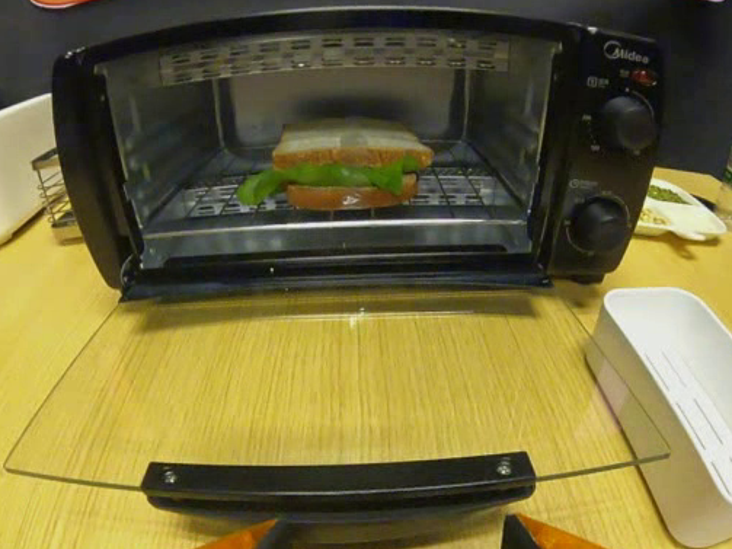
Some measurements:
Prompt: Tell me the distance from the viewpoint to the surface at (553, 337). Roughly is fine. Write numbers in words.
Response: two hundred fifty-eight millimetres

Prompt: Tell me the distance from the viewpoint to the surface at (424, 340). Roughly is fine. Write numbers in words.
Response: two hundred sixty millimetres

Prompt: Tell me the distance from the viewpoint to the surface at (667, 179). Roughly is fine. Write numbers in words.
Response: five hundred twenty-five millimetres

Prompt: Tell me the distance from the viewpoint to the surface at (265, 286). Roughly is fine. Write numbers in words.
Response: two hundred seventy-eight millimetres

